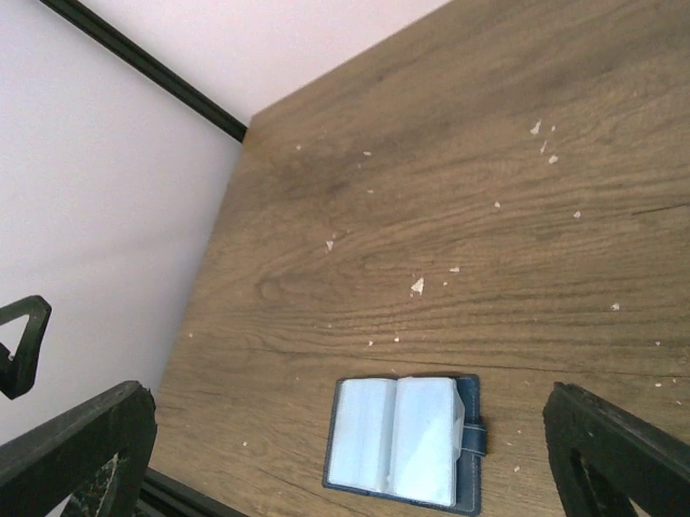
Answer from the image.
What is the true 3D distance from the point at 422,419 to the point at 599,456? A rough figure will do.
295 mm
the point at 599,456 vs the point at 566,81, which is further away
The point at 566,81
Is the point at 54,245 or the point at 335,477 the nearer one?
The point at 335,477
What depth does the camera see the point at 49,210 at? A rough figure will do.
681 mm
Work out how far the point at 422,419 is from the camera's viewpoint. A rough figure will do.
352 mm
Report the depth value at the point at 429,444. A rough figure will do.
339 mm
